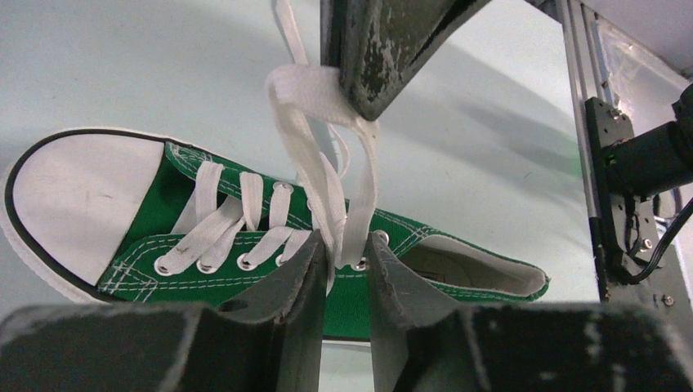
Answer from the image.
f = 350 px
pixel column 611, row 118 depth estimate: 42 centimeters
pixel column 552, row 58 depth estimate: 44 centimeters
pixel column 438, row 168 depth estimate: 29 centimeters
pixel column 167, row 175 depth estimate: 16 centimeters
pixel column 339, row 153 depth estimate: 26 centimeters
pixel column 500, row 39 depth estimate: 40 centimeters
